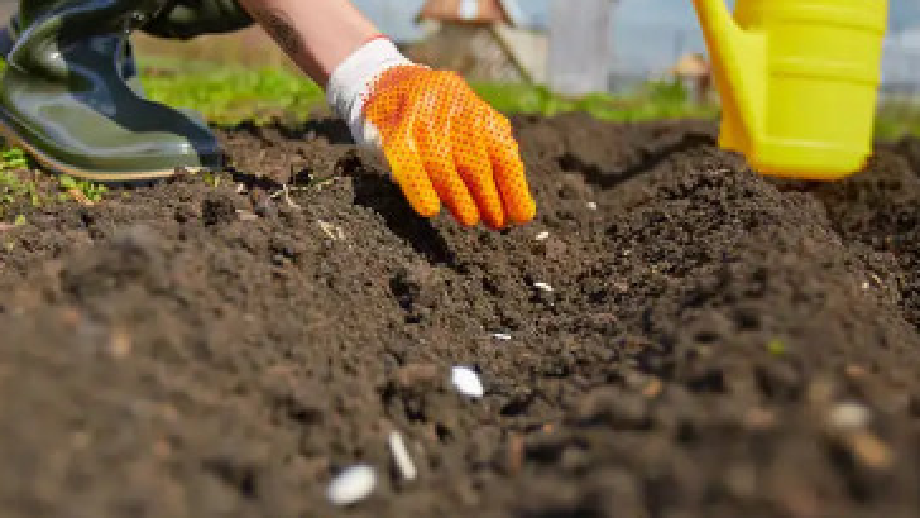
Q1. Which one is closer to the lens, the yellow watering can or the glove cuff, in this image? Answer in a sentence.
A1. The nearer to the camera, of the yellow watering can and the glove cuff, is the glove cuff.

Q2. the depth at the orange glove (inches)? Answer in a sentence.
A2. The orange glove lies at roughly 32.7 in from the camera.

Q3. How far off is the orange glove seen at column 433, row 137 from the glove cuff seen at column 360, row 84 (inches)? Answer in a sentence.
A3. The glove cuff seen at column 360, row 84 and the orange glove seen at column 433, row 137 are 3.4 in apart.

